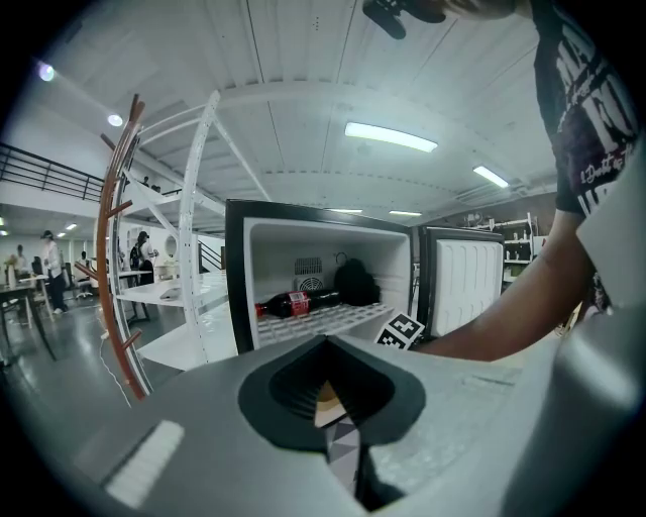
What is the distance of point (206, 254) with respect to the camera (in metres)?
3.78

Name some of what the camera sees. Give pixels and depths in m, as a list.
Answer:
- bottle (294, 302): 0.341 m

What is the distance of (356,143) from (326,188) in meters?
1.68

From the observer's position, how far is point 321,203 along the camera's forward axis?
4.54 m

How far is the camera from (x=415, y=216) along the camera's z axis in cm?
458.7

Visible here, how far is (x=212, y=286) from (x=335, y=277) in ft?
2.25

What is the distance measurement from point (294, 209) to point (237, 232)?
0.08 m

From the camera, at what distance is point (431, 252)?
0.33m

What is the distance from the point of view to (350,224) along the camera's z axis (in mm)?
260

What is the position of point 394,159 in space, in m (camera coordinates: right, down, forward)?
(1.277, -1.826, 2.339)

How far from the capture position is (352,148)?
2.17m

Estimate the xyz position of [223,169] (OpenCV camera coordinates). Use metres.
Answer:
(-0.770, -0.690, 0.942)

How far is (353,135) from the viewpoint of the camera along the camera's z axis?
56.35 inches

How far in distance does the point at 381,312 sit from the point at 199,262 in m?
4.55

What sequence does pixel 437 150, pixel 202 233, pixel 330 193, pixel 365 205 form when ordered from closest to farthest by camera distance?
pixel 202 233
pixel 437 150
pixel 330 193
pixel 365 205

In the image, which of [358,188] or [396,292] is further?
[358,188]

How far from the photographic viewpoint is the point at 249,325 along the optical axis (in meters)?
0.17

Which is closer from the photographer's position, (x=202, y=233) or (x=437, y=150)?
(x=202, y=233)
